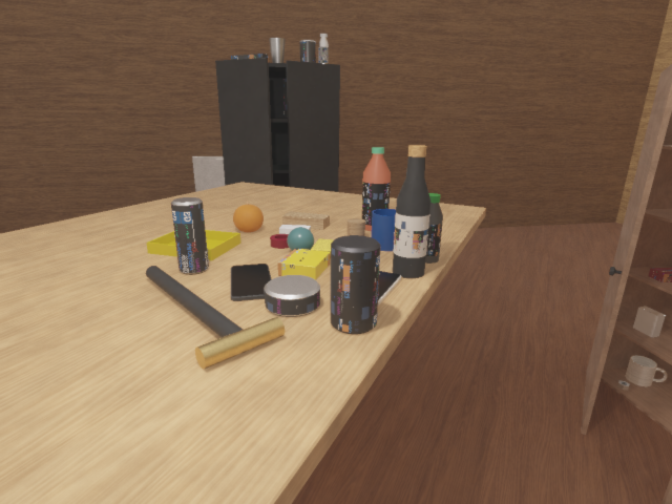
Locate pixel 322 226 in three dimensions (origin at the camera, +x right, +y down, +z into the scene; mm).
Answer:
(-33, -65, 1027)

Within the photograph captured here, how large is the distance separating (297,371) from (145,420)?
0.529 ft

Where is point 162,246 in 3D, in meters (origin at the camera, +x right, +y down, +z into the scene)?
(-0.356, -0.012, 0.830)

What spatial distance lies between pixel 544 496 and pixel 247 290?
102.5cm

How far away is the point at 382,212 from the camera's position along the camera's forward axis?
92.0 cm

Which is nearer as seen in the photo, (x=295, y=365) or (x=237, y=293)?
(x=295, y=365)

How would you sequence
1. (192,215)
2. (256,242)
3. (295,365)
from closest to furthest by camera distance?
(295,365) < (192,215) < (256,242)

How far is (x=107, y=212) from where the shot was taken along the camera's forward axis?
46.45 inches

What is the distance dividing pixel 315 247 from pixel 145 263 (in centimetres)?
33.4

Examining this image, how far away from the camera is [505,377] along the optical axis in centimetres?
158.9

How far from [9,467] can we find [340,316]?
356 millimetres

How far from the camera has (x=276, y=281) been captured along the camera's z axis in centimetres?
62.4

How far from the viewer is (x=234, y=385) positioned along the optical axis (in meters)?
0.44

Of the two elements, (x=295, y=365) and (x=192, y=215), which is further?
(x=192, y=215)

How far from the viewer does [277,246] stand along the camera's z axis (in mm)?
885

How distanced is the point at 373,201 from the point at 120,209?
773mm

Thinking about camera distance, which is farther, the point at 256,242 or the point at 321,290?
the point at 256,242

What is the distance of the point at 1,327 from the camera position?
554mm

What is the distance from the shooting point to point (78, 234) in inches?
38.12

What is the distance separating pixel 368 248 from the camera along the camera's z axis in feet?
1.67

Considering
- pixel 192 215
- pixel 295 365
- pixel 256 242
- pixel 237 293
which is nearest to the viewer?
pixel 295 365

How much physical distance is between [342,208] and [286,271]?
0.57 m

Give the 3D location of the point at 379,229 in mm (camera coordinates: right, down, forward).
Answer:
(93, -48, 868)
